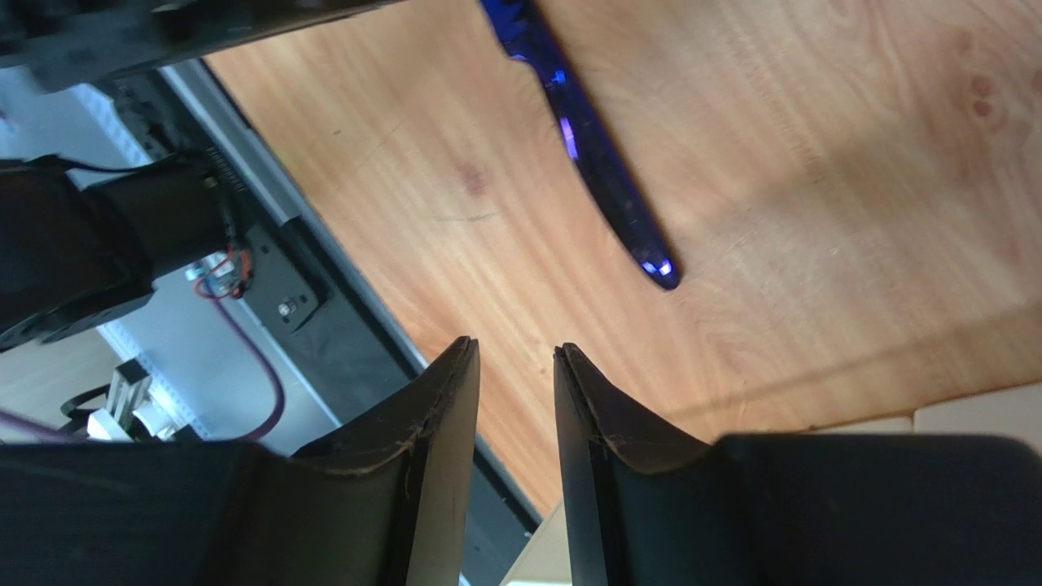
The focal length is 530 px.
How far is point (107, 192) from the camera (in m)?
0.29
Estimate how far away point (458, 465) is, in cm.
10.7
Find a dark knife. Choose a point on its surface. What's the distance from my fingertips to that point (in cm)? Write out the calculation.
Where the fingertips would meet: at (511, 352), depth ≈ 14.9 cm
Dark knife: at (598, 155), depth ≈ 18.8 cm
Ahead = object depth − fingertip depth = 18.8 − 14.9 = 3.9 cm
Right of the fingertips ≈ 3.1 cm
Down from the fingertips ≈ -6.6 cm
Total distance = √(ahead² + right² + down²) = √(3.9² + 3.1² + (-6.6)²) = 8.3 cm
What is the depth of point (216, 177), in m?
0.33
